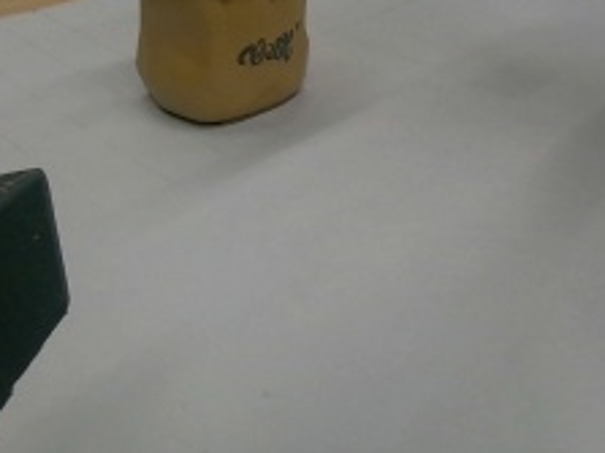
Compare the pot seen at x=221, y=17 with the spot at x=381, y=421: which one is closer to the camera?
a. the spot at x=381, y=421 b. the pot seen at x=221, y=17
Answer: a. the spot at x=381, y=421
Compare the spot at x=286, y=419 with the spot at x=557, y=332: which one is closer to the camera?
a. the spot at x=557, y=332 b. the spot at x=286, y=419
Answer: b. the spot at x=286, y=419
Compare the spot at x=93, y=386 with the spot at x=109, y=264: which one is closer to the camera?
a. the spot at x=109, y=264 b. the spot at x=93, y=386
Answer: b. the spot at x=93, y=386
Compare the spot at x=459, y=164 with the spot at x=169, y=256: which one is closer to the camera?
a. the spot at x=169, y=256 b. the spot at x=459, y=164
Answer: a. the spot at x=169, y=256
